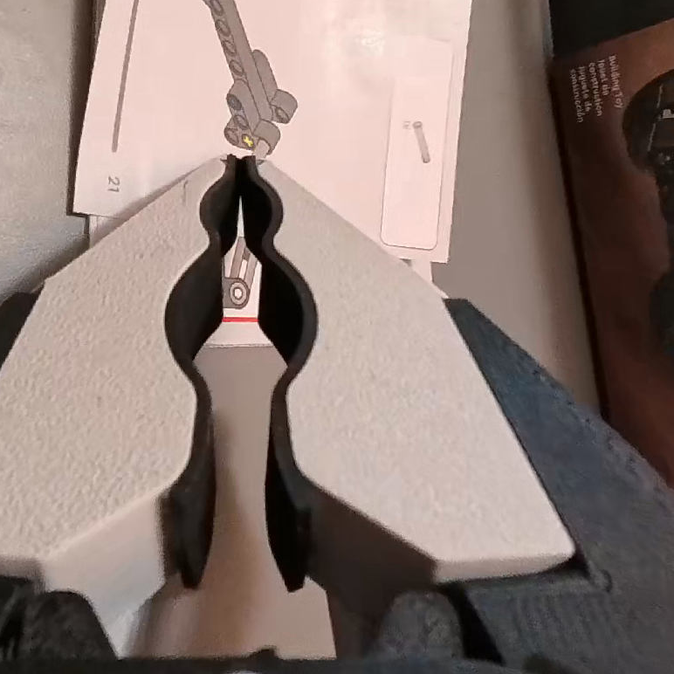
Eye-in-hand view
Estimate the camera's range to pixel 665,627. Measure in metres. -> Approx. 0.068 metres.
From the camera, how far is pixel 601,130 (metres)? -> Approx. 0.250 metres.
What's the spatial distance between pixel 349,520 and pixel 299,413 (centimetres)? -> Approx. 1.3 centimetres.
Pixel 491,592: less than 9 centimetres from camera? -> Yes.
